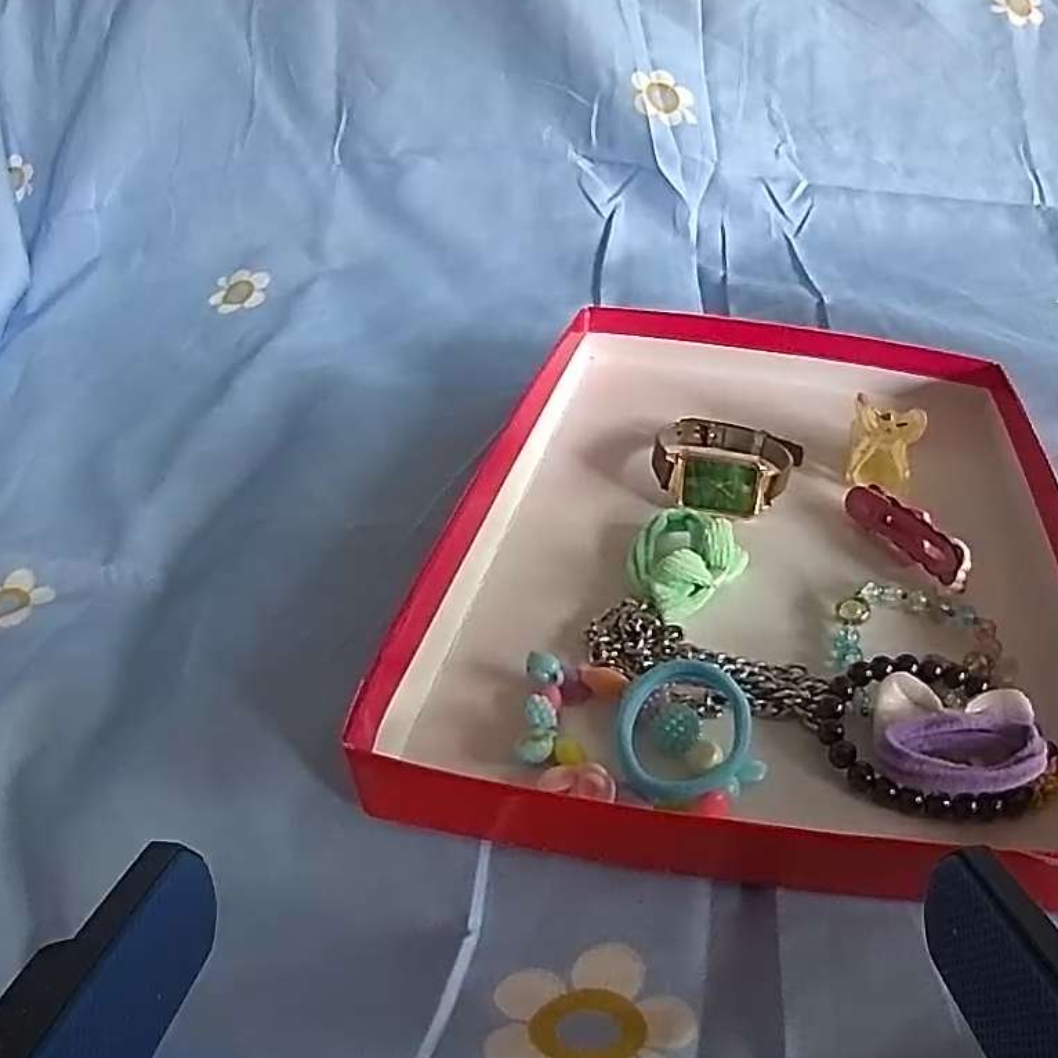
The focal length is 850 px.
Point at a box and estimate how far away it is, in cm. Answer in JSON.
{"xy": [528, 557], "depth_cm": 29.4}
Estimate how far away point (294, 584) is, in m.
0.301
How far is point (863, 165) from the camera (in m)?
0.520
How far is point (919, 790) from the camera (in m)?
0.202
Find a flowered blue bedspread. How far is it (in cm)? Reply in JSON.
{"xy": [29, 296], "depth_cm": 57.7}
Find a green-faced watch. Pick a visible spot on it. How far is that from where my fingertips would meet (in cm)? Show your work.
Where the fingertips would meet: pixel (569, 831), depth ≈ 13.1 cm
Green-faced watch: pixel (728, 470), depth ≈ 30.2 cm
Forward = object depth - fingertip depth = 30.2 - 13.1 = 17.1 cm
Right of the fingertips ≈ 5.7 cm
Down from the fingertips ≈ -8.5 cm
Straight-line distance = √(forward² + right² + down²) = √(17.1² + 5.7² + (-8.5)²) = 19.9 cm
